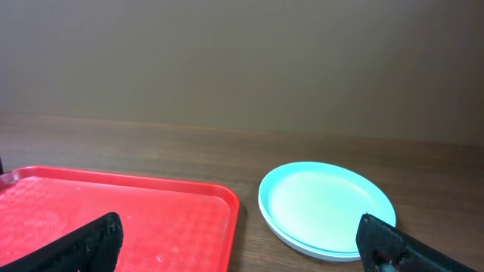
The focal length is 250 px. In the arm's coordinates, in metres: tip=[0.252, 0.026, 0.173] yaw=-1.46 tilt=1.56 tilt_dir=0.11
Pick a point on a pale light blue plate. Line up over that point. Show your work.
Pale light blue plate: pixel (316, 196)
Spot straight below the gripper: below the image
Error right in the image ≈ 0.122 m
Error up in the image ≈ 0.237 m
Image right, in the arm's axes = (cos(yaw), sin(yaw)) = (cos(-1.46), sin(-1.46)) = (0.111, -0.994)
Image up, in the arm's axes = (-sin(yaw), cos(yaw)) = (0.994, 0.111)
Move = error right × image right + error up × image up = 0.122 × (0.111, -0.994) + 0.237 × (0.994, 0.111) = (0.249, -0.095) m
Target = tip + move = (0.252, 0.026) + (0.249, -0.095) = (0.501, -0.069) m
Distance to move = √(0.249² + (-0.095)²) = 0.267 m
Lined up to begin with (within 0.02 m)? 0.267 ≥ 0.02, so no
